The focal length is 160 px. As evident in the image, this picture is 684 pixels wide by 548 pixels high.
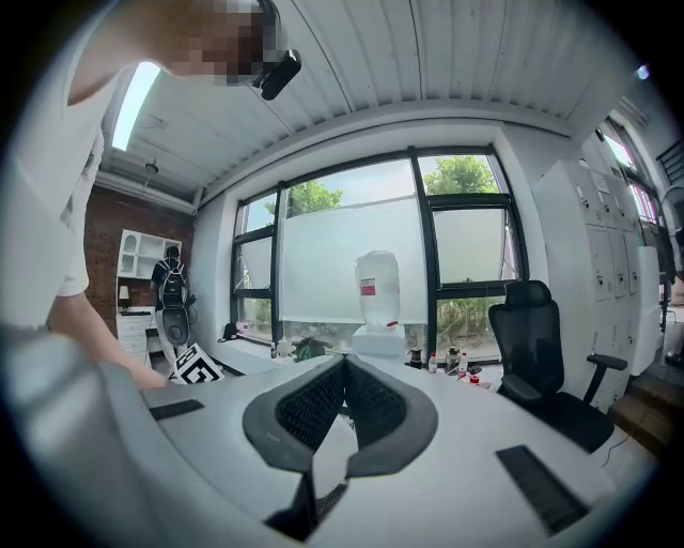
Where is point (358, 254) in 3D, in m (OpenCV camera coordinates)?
(0.135, -0.207, 1.587)

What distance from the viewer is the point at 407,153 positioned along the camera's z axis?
144.1 cm

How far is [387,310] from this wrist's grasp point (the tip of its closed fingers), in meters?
0.85

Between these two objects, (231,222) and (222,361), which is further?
(231,222)

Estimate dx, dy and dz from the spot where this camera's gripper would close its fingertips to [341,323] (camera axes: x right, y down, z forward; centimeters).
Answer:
(-2.9, 44.7, 150.4)

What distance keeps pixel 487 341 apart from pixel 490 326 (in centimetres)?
14.2

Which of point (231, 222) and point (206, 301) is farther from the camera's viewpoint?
point (231, 222)

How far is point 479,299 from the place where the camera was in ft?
3.88

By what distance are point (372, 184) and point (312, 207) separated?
2.430 feet

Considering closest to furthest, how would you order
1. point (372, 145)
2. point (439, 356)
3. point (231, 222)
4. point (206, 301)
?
point (439, 356) < point (372, 145) < point (206, 301) < point (231, 222)

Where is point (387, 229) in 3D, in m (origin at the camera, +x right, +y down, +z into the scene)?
(0.411, -0.440, 1.500)

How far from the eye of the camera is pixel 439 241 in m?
1.36

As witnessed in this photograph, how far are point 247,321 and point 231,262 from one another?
0.92m

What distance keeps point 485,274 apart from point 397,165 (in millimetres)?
1432

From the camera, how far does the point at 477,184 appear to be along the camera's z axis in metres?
1.24

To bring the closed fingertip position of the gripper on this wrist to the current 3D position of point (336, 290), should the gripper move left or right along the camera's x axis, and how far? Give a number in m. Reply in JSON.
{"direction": "left", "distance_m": 0.084}

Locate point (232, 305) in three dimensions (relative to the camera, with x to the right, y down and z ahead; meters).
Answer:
(-1.677, 0.455, 2.096)

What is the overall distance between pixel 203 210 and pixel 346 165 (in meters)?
2.70

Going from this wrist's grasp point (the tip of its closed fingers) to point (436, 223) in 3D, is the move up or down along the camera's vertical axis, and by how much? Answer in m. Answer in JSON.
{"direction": "up", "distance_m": 0.547}

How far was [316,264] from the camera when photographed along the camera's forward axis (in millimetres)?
1738

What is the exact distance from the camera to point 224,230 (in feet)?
6.75

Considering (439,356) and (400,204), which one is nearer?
(439,356)

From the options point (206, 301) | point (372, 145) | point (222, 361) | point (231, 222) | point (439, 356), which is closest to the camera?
point (439, 356)

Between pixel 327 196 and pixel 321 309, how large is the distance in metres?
1.30

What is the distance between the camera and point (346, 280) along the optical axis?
1613 millimetres

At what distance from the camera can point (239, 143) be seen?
147.5cm

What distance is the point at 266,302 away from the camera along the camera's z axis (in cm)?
196.8
